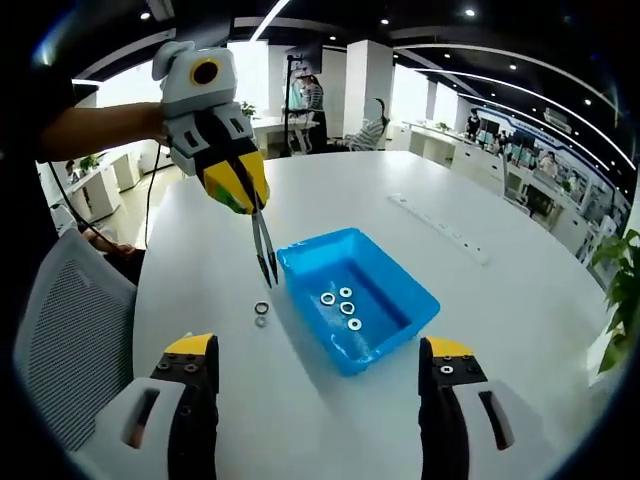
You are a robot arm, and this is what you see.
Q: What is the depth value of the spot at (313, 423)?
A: around 14.1 cm
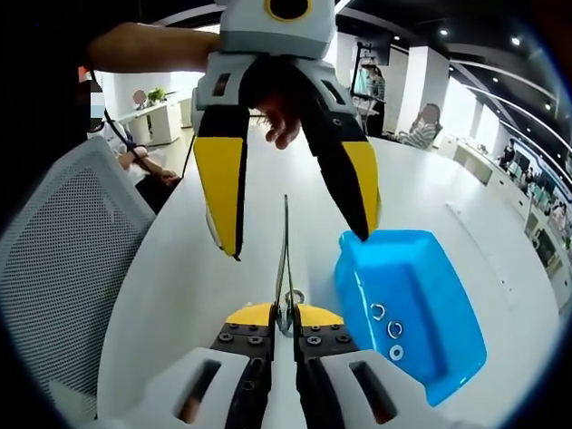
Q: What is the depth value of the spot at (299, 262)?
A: around 20.2 cm
